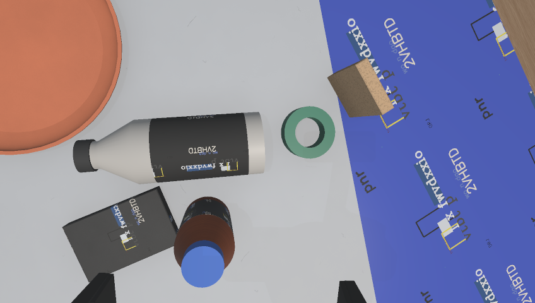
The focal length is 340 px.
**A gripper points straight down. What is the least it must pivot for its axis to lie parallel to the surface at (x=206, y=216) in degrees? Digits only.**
2

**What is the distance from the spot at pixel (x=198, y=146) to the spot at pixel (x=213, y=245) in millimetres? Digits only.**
93

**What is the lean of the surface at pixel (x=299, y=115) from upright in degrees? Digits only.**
90

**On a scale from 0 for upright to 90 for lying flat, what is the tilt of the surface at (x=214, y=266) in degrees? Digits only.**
90

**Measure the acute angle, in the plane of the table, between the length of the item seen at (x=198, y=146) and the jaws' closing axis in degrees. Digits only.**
6

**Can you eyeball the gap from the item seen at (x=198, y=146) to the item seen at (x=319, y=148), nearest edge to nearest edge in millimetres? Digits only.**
27

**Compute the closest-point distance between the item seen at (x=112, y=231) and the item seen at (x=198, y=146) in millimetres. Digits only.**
10

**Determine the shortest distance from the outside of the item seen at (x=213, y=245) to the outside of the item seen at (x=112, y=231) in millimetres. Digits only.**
7

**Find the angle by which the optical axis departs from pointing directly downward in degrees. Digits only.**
9

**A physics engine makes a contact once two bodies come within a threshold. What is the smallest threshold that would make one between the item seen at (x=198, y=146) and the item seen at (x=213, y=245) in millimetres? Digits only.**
24

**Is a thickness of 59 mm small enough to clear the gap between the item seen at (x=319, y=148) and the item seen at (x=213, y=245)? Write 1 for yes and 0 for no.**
1

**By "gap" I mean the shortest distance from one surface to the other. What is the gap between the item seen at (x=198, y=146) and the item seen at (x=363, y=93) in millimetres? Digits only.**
89

